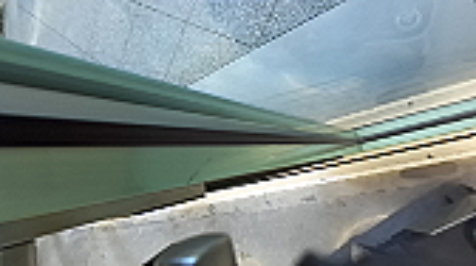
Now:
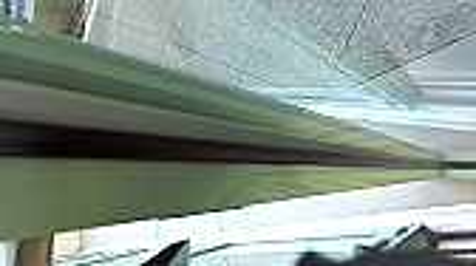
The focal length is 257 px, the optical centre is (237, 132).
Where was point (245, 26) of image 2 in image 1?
out of view
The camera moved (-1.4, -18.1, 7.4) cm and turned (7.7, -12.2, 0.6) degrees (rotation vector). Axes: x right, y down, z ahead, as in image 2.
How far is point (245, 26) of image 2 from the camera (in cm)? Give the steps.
Same point in image 1: out of view, so can't triangulate
Depth by eye ≈ 140.6 cm
